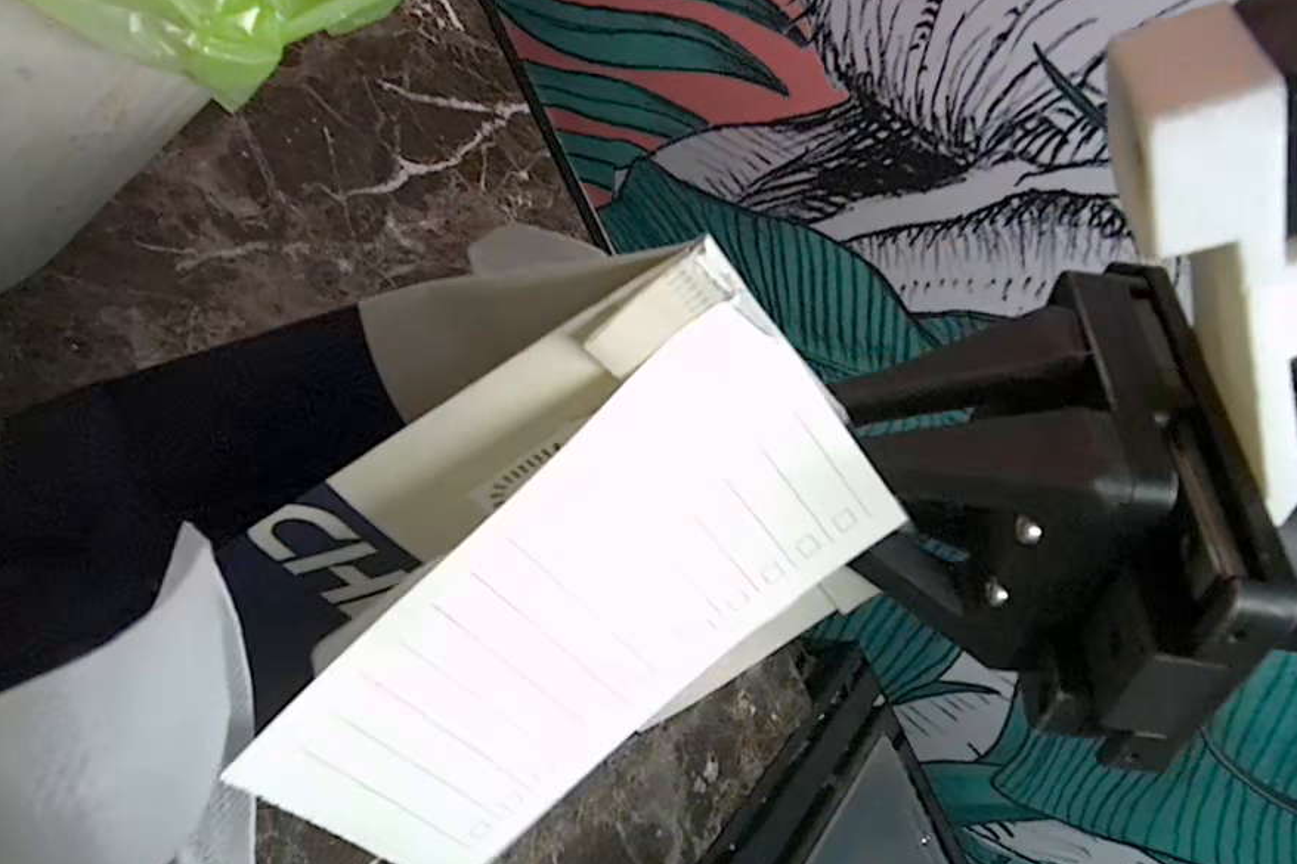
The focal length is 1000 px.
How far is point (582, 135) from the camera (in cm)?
71.1
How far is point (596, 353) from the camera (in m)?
0.173
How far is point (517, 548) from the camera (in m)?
0.172
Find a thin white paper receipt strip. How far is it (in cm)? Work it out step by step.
Location: (706, 498)
Edge pixels: (312, 820), (826, 397)
Span in pixels = √((826 − 312)² + (820 − 397)²) = 666 px
Physical span ≈ 11.9 cm
Distance from the camera = focal length × physical span / span in pixels = 1000 × 11.9 / 666 = 17.9 cm
